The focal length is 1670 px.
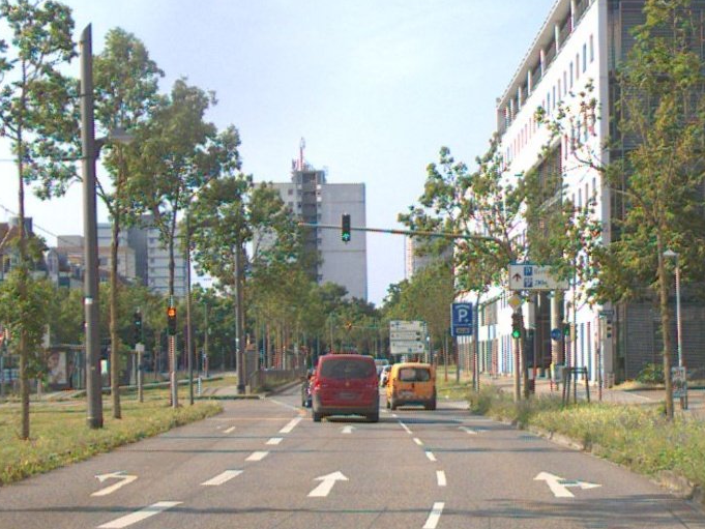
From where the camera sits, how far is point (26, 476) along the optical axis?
21.9 meters

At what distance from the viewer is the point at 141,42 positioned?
44.0 m

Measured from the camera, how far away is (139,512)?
1647 cm

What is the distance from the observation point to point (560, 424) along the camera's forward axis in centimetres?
3570

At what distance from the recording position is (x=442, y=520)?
1570 cm

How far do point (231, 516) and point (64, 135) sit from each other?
30.6 metres

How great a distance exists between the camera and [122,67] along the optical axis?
1744 inches

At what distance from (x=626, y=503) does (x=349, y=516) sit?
3.18 metres

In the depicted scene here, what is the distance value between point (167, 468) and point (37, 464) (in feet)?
6.13

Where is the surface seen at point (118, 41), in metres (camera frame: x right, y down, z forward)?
(-5.95, -5.41, 44.11)

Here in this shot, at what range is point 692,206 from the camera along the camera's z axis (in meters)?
77.7

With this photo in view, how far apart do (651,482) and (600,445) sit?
341 inches

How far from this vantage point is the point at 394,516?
1625cm

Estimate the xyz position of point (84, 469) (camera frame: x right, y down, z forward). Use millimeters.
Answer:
(-3655, 2682, 23193)

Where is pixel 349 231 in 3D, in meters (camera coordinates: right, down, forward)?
(-0.07, -0.99, 53.83)

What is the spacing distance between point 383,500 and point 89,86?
21.2m

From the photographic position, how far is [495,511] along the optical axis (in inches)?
651
